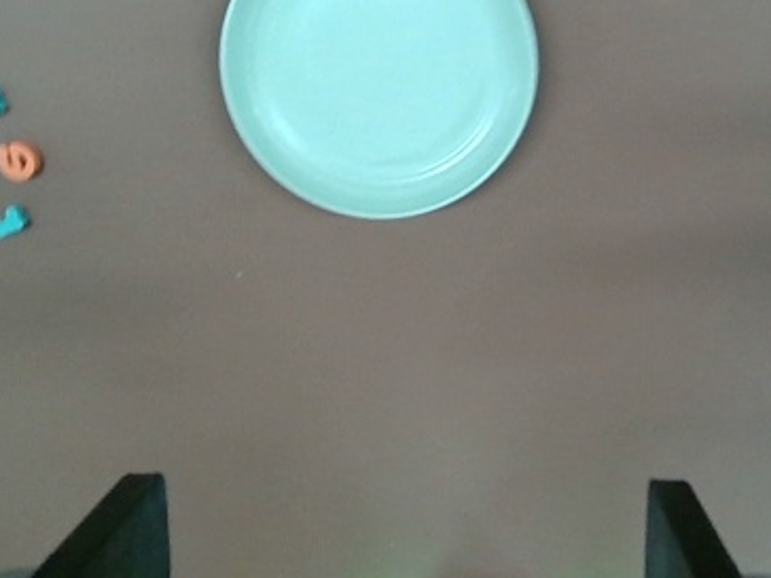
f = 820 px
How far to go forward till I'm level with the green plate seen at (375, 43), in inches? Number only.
15.1
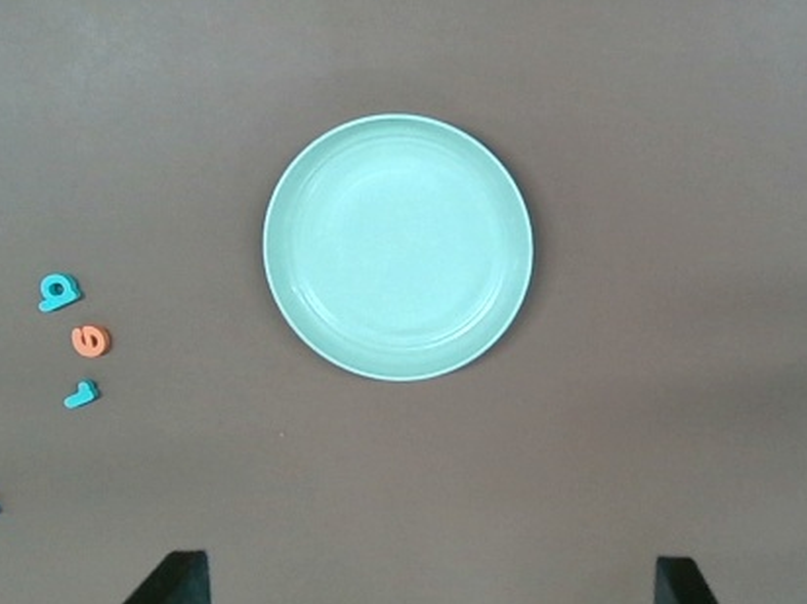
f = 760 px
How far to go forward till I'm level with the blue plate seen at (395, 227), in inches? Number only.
16.5
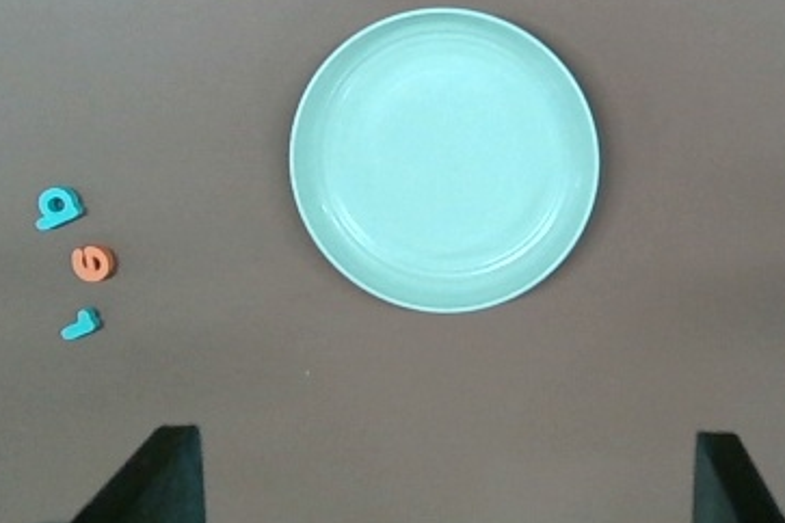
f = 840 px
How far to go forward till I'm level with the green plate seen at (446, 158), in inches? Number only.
15.6
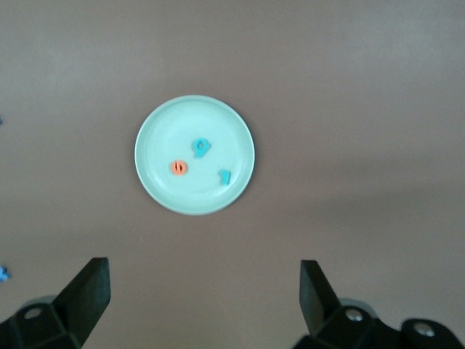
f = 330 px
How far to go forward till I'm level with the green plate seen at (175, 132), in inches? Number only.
15.5
